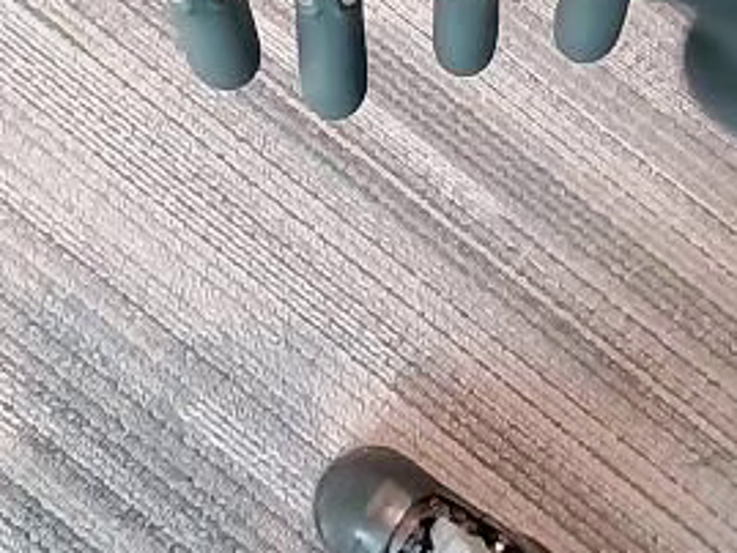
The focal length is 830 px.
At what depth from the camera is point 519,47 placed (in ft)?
1.70

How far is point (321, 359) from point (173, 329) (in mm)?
87

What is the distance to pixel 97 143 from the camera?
1.619 feet

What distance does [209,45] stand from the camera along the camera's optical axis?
0.507 ft

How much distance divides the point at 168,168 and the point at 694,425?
1.130 ft

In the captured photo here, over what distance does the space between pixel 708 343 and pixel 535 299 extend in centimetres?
10.7

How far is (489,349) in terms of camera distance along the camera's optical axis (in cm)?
48.5

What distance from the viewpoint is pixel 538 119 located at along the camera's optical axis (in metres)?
0.51

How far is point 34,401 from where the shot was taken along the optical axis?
0.47 meters

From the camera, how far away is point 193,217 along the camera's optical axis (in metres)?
0.49

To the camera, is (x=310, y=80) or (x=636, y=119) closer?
(x=310, y=80)

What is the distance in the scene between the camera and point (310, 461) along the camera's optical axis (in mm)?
475

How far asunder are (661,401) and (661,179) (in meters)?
0.14

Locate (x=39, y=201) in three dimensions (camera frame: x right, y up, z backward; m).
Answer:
(-0.191, 0.045, -0.486)

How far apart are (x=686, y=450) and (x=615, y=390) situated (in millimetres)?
52

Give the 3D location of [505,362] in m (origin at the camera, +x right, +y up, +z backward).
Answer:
(0.080, -0.049, -0.484)

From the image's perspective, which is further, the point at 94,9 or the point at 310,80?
the point at 94,9

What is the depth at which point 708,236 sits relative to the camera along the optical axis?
1.660 ft

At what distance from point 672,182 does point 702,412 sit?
141mm

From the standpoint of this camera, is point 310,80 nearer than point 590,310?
Yes

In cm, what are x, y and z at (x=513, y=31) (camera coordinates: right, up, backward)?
(9.3, 15.8, -51.9)
